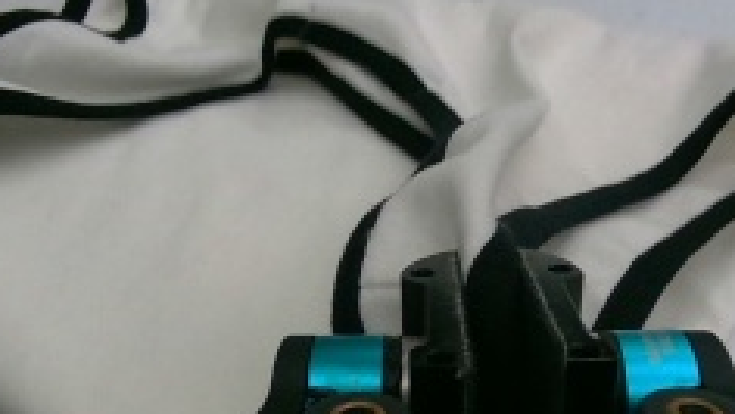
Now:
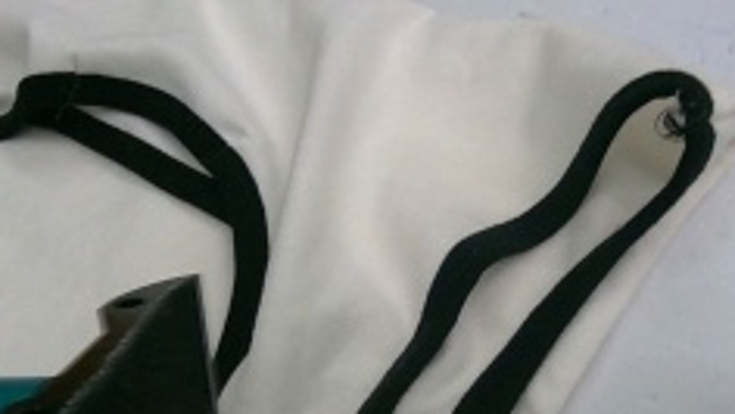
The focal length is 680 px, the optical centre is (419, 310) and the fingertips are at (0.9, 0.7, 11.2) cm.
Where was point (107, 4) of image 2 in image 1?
out of view
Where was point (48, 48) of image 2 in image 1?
out of view
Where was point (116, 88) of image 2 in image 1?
[341, 38]
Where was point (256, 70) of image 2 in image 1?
[452, 54]
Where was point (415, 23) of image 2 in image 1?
[586, 28]
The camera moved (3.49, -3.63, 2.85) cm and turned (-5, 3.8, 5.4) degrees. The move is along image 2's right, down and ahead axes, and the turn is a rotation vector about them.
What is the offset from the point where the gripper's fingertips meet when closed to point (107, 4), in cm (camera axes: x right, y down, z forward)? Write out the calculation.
Same point in image 1: out of view, so can't triangulate
Depth: about 25.1 cm
Right of the camera = (x - centre x) * depth / focal length = (107 - 419) * 25.1 / 680 = -11.5 cm
Down from the camera = (y - centre y) * depth / focal length = (4 - 310) * 25.1 / 680 = -11.3 cm
Offset = (right, down, depth) - fingertips = (-11.5, -11.3, 25.1) - (0.9, 0.7, 11.2) = (-12.4, -12.0, 13.9) cm
Between the fingers? no
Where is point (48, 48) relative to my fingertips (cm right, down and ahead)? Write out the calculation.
Same point in image 1: out of view, so can't triangulate
Depth: about 22.5 cm
Right of the camera: about -12.4 cm
Down from the camera: about -8.8 cm
Offset = (right, down, depth) - fingertips = (-12.4, -8.8, 22.5) - (0.9, 0.7, 11.2) = (-13.3, -9.5, 11.3) cm
Between the fingers? no
